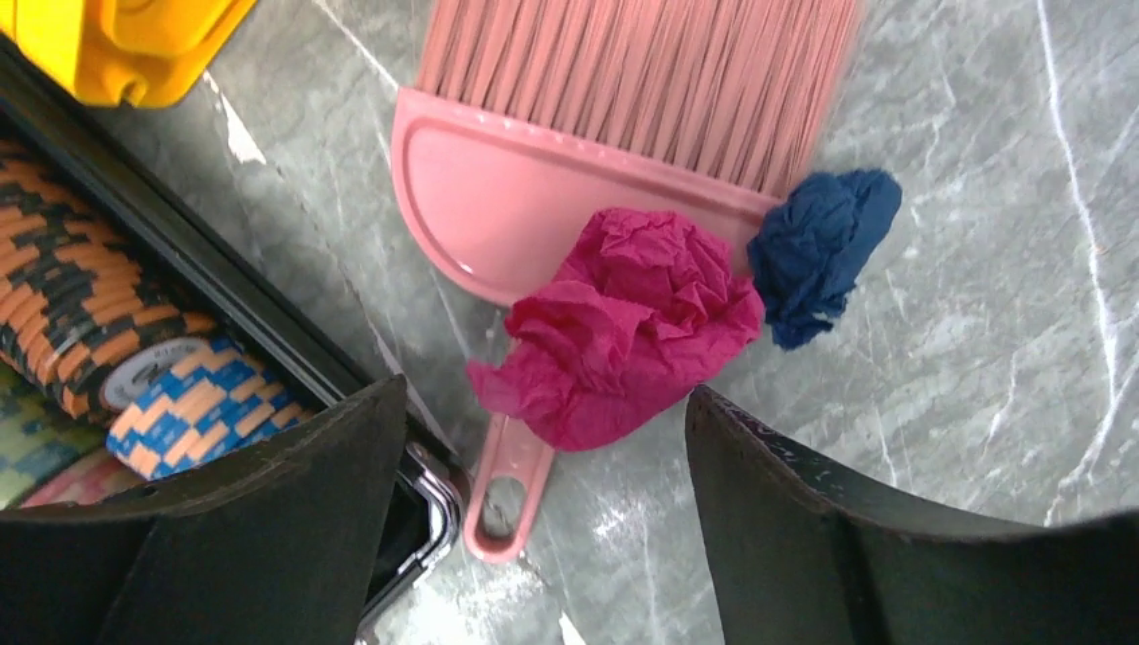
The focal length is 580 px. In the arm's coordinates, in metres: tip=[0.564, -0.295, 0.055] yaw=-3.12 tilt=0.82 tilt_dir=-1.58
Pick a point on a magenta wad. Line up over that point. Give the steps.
Magenta wad: pixel (625, 323)
Spot straight below the gripper: (544, 394)
Error right in the image: about 0.019 m
Error up in the image: about 0.020 m
Image right, in the arm's axes = (cos(yaw), sin(yaw)) = (cos(-3.12), sin(-3.12)) = (-1.000, -0.022)
Image up, in the arm's axes = (-sin(yaw), cos(yaw)) = (0.022, -1.000)
Move = error right * image right + error up * image up = 0.019 * (-1.000, -0.022) + 0.020 * (0.022, -1.000) = (-0.019, -0.020) m
Goal = tip + move = (0.564, -0.295) + (-0.019, -0.020) = (0.545, -0.315) m
Distance to move = sqrt((-0.019)^2 + (-0.020)^2) = 0.028 m
Already lined up (within 0.02 m)? 0.028 >= 0.02, so no
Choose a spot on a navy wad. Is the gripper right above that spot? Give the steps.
Navy wad: pixel (819, 249)
Spot straight below the gripper: (544, 394)
Error right in the image: about 0.073 m
Error up in the image: about 0.038 m
Image right, in the arm's axes = (cos(yaw), sin(yaw)) = (cos(-3.12), sin(-3.12)) = (-1.000, -0.022)
Image up, in the arm's axes = (-sin(yaw), cos(yaw)) = (0.022, -1.000)
Move = error right * image right + error up * image up = 0.073 * (-1.000, -0.022) + 0.038 * (0.022, -1.000) = (-0.072, -0.040) m
Goal = tip + move = (0.564, -0.295) + (-0.072, -0.040) = (0.492, -0.335) m
Distance to move = sqrt((-0.072)^2 + (-0.040)^2) = 0.082 m
Lined up (within 0.02 m)? 0.082 >= 0.02, so no
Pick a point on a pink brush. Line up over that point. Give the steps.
Pink brush: pixel (537, 202)
Spot straight below the gripper: (544, 394)
Error right in the image: about -0.003 m
Error up in the image: about 0.053 m
Image right, in the arm's axes = (cos(yaw), sin(yaw)) = (cos(-3.12), sin(-3.12)) = (-1.000, -0.022)
Image up, in the arm's axes = (-sin(yaw), cos(yaw)) = (0.022, -1.000)
Move = error right * image right + error up * image up = -0.003 * (-1.000, -0.022) + 0.053 * (0.022, -1.000) = (0.004, -0.053) m
Goal = tip + move = (0.564, -0.295) + (0.004, -0.053) = (0.568, -0.348) m
Distance to move = sqrt(0.004^2 + (-0.053)^2) = 0.053 m
Already lined up (within 0.02 m)? 0.053 >= 0.02, so no
